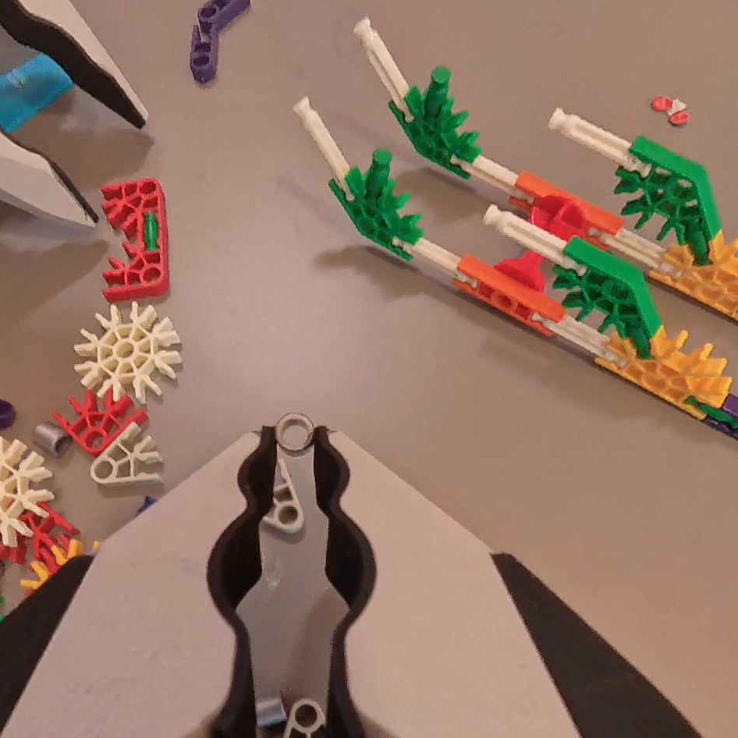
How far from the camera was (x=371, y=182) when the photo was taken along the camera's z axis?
21.9 cm

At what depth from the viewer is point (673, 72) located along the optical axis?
0.908 feet

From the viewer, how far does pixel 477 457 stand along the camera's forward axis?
0.686 feet

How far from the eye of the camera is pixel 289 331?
0.229 meters

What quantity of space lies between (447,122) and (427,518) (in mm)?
169

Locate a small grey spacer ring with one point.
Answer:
(293, 433)

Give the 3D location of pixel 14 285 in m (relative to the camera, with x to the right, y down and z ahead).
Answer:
(-0.136, -0.031, 0.237)

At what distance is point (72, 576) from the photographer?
0.081 m

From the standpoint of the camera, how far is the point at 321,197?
0.832ft

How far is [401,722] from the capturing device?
6.4 cm

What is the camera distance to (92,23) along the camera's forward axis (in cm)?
29.3

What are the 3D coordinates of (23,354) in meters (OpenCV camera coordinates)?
(-0.128, -0.004, 0.224)
